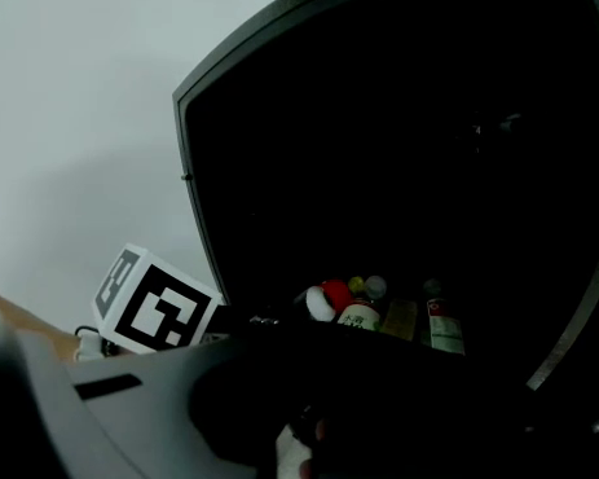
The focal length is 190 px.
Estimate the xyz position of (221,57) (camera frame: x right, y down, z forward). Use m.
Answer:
(-0.071, -0.154, 0.124)

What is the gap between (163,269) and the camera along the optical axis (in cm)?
11.9

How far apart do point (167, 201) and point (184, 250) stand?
152mm

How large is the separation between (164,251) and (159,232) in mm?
57

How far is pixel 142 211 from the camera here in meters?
0.452

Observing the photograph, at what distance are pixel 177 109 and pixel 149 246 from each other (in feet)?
1.398

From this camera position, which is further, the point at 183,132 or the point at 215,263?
the point at 215,263

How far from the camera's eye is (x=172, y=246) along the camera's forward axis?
1.719ft

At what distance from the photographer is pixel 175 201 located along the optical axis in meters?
0.513

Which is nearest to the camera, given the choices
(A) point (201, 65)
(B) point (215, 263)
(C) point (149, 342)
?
(C) point (149, 342)

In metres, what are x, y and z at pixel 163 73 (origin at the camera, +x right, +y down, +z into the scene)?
(-0.405, -0.468, 0.393)

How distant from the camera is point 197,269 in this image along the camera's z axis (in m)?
0.587

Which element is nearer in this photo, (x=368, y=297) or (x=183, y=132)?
(x=183, y=132)

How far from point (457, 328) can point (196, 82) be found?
1.307 feet

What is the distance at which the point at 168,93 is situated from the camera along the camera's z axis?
426mm

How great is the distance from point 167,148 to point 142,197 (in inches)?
6.01

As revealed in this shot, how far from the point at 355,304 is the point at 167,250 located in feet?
1.724

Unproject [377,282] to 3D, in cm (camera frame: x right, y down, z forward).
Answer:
(13.8, 7.9, 32.9)

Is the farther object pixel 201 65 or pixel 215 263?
pixel 215 263

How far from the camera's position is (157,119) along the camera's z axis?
0.425 metres

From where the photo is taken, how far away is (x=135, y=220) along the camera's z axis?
1.441 ft

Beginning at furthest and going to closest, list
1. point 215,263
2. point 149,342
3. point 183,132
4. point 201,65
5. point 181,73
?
1. point 181,73
2. point 215,263
3. point 183,132
4. point 201,65
5. point 149,342

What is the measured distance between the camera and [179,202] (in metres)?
0.522
